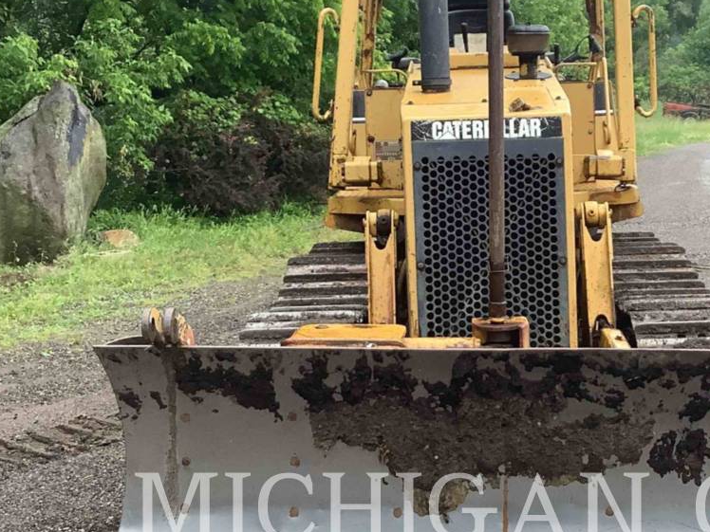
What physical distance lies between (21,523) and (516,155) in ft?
7.98

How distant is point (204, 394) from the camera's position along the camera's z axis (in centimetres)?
319

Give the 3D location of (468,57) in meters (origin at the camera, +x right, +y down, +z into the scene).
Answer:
(0.56, -1.03, 4.78)

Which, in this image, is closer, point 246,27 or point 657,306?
point 657,306

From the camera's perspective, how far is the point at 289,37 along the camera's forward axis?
13594 millimetres

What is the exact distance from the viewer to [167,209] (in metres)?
13.1

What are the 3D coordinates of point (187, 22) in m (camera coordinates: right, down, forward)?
(-2.15, -3.17, 13.05)

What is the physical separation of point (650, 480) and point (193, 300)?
5.97 meters

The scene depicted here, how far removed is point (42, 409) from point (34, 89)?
246 inches

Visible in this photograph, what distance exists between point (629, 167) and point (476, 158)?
3.14 ft

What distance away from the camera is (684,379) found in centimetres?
292

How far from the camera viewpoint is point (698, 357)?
2877 mm

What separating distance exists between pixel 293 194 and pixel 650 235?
30.3 feet

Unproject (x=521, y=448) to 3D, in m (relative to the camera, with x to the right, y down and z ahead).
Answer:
(0.52, 0.57, 3.05)

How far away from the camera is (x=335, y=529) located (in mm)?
3120

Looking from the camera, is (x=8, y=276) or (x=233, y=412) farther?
(x=8, y=276)

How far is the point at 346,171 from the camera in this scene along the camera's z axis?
451cm

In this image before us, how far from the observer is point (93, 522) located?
13.3 feet

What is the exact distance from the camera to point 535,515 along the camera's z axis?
3.03 meters

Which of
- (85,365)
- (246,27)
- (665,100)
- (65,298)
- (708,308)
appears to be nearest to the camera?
(708,308)

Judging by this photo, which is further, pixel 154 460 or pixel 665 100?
pixel 665 100

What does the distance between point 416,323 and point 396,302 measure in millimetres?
336

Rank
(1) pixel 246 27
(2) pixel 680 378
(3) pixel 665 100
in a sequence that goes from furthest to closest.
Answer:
(3) pixel 665 100 > (1) pixel 246 27 > (2) pixel 680 378
